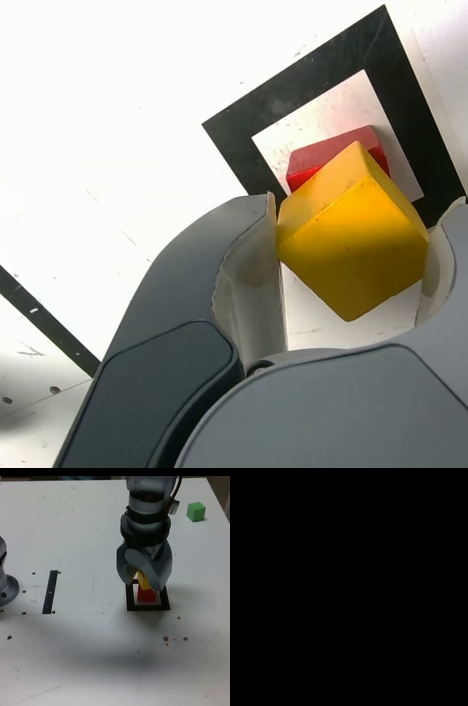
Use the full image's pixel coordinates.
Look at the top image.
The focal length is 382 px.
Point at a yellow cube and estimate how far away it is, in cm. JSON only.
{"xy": [360, 234], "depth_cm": 11.4}
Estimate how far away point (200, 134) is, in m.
0.190
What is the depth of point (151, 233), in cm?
22.1
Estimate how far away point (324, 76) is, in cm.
17.2
